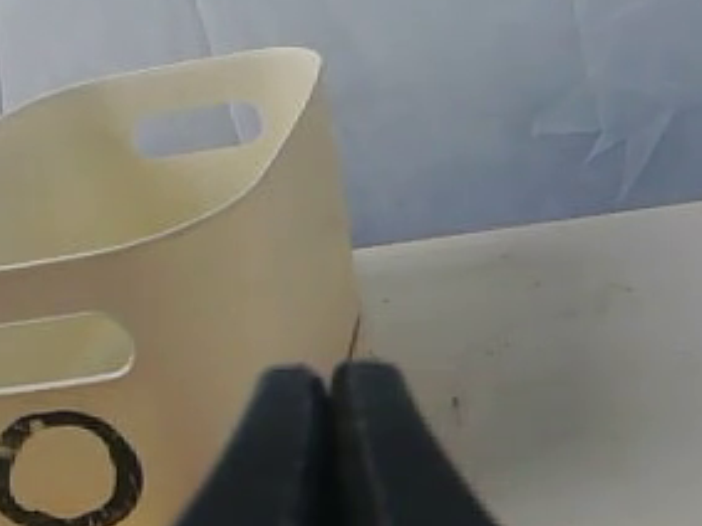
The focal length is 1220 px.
The z-distance from the camera to pixel column 58, row 194 is 66 centimeters.
Comparing how far pixel column 115, row 174 and pixel column 68, row 388 are from the camera, the nearer is pixel column 68, row 388.
From the viewpoint of this photo, pixel column 385, row 492 is 9 centimeters away.
